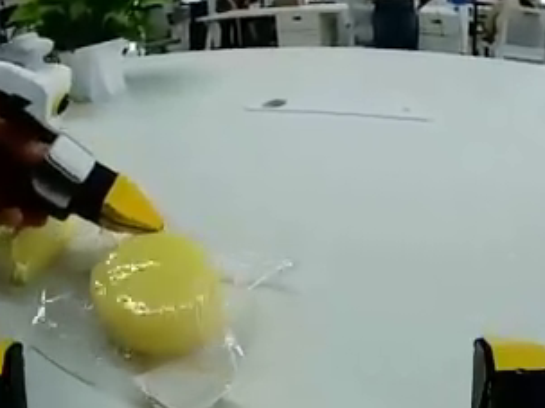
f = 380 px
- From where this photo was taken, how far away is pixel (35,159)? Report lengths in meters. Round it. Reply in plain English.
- It's 0.22 m away.
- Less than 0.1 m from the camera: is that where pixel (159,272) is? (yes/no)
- No.
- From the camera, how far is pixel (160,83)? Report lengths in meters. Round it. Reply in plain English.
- Looks like 0.83 m.
